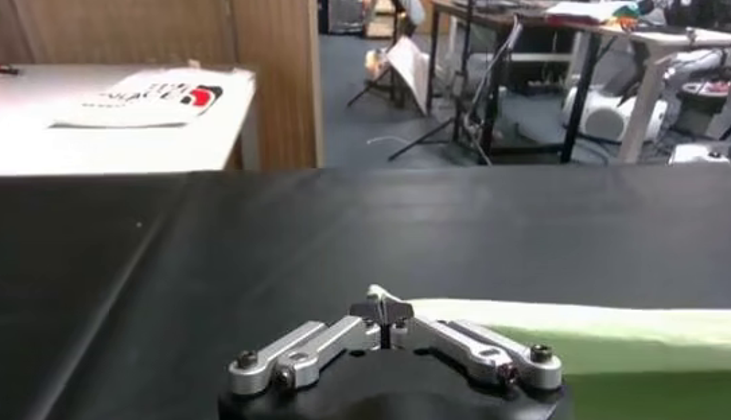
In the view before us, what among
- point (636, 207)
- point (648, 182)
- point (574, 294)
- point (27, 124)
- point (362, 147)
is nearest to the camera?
point (574, 294)

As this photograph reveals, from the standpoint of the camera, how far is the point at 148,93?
0.73m

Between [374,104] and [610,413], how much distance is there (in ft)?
10.78

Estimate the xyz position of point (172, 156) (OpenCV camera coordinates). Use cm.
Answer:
(-24.9, -6.9, 56.8)

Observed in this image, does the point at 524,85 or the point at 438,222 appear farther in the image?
the point at 524,85

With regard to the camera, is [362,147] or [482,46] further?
[482,46]

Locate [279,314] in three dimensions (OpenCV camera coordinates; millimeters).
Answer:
(-62, 75, 320)

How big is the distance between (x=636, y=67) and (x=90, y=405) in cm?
330.7

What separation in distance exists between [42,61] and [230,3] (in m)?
0.49

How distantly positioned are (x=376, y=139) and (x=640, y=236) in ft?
7.90

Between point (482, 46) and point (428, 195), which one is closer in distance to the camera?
point (428, 195)

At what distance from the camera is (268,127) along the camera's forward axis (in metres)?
1.12

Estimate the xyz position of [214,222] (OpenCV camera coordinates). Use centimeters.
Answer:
(-14.4, 1.2, 42.3)

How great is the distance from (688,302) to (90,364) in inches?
16.90

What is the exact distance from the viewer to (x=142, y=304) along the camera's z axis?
0.32 meters

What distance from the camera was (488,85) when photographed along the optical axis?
2.27 m

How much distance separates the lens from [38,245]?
384 millimetres

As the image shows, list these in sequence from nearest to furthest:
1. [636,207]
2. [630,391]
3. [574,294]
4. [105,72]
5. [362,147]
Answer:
[630,391] < [574,294] < [636,207] < [105,72] < [362,147]

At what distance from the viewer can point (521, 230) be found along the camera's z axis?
0.42 meters

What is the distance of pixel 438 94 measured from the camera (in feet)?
11.25

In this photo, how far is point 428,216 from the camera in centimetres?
43.9

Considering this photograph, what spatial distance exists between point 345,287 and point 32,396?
0.677 feet

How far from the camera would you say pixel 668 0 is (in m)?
2.21
